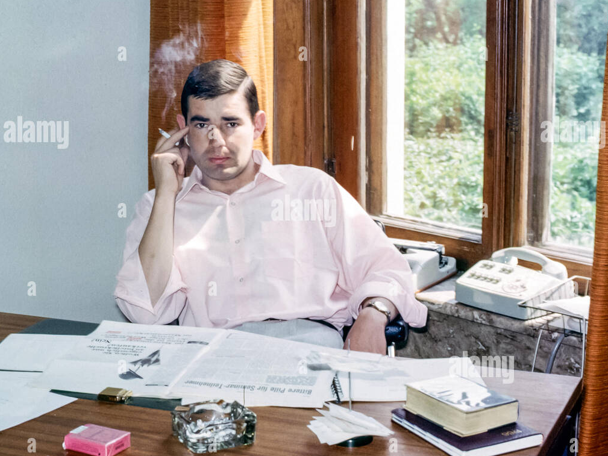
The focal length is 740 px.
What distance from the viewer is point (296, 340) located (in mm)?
1882

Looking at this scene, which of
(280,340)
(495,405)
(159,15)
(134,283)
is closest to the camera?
(495,405)

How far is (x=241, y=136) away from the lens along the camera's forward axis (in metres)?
2.03

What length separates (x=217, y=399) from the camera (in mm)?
1248

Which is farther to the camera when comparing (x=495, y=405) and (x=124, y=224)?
(x=124, y=224)

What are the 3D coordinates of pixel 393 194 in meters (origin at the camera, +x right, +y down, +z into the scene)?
(0.32, -0.12, 2.63)

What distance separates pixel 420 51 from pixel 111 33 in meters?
1.23

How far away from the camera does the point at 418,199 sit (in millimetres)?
2539

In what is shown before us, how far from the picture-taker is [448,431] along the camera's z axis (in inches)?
43.9

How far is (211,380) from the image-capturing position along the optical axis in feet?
4.33

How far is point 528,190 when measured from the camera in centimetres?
220

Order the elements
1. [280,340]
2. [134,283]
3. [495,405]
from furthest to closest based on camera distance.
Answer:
1. [134,283]
2. [280,340]
3. [495,405]

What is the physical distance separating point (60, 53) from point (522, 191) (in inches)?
71.5

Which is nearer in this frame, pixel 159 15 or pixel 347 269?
pixel 347 269

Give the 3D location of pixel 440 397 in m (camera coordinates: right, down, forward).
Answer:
(0.21, 0.26, 1.13)

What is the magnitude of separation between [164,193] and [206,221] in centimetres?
14

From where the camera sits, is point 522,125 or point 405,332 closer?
point 405,332

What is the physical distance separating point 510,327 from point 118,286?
1062 millimetres

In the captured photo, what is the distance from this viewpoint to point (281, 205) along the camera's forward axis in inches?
82.0

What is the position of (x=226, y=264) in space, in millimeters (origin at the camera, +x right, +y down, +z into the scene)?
(-211, 99, 2014)

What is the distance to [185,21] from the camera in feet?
8.33

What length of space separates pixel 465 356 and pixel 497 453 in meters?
1.12

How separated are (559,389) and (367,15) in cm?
160
